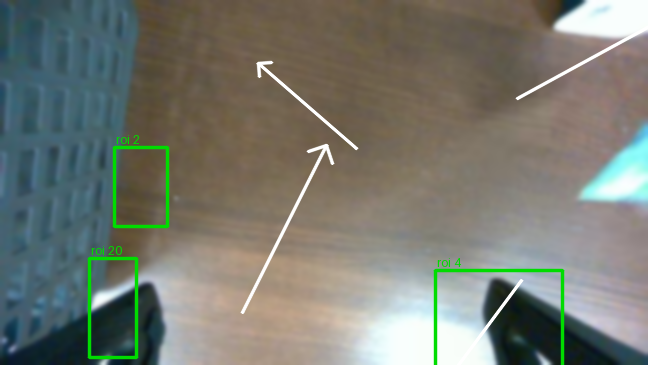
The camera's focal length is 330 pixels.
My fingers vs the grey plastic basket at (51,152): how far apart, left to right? left 7.3 inches
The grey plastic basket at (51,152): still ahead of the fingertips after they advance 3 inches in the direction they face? yes
